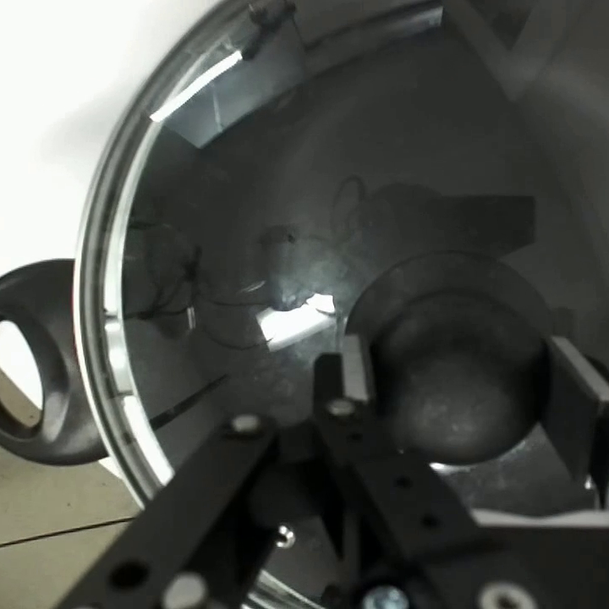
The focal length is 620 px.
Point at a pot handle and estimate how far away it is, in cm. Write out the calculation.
Location: (25, 299)
Edges: (6, 274), (39, 462)
Apparent size = √((39 − 6)² + (462 − 274)²) = 191 px
True size ≈ 7.6 cm
Depth = focal length × true size ÷ apparent size = 620 × 7.6 ÷ 191 = 24.7 cm
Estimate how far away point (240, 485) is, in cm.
10.2
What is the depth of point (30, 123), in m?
0.328
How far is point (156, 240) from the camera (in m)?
0.223
